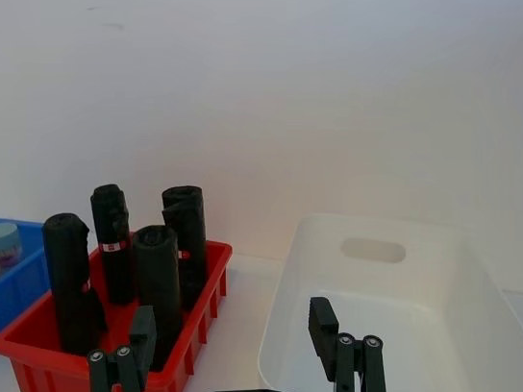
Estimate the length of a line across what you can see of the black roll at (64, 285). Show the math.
True span: about 3.8 cm
Endpoints: (51, 288), (89, 281)
Span in pixels = sqrt((89 - 51)^2 + (288 - 281)^2) = 39 px
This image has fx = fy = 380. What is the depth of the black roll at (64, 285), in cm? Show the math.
Distance = focal length * true span / span in pixels = 380 * 3.8 / 39 = 37.0 cm
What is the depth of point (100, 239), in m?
0.47
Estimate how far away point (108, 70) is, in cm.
57.2
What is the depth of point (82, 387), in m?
0.34
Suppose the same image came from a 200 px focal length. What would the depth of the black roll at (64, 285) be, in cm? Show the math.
Distance = focal length * true span / span in pixels = 200 * 3.8 / 39 = 19.5 cm
